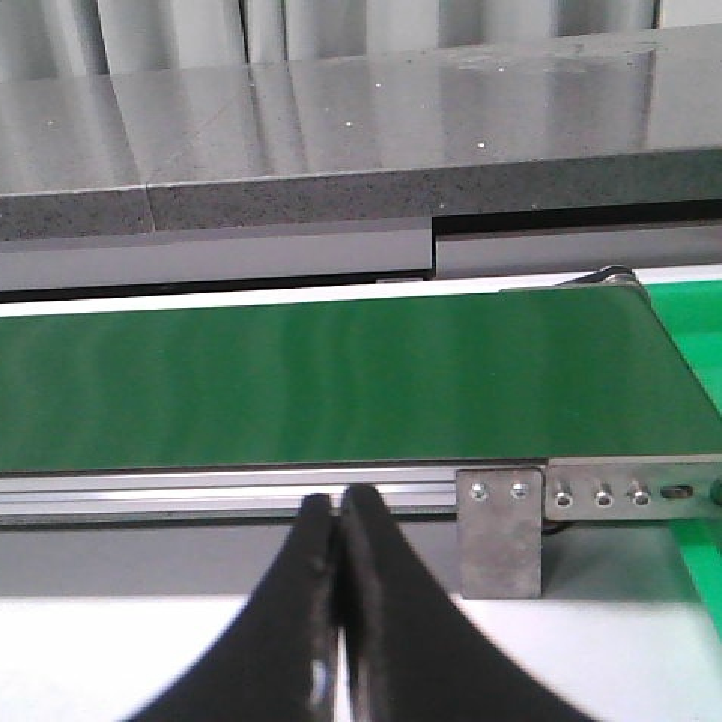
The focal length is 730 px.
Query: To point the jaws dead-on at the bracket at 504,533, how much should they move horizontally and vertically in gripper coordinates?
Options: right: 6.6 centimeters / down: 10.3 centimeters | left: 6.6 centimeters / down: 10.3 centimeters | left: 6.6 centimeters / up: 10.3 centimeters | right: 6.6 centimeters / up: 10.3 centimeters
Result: right: 6.6 centimeters / down: 10.3 centimeters
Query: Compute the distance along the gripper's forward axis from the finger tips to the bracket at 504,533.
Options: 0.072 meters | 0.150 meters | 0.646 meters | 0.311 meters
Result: 0.150 meters
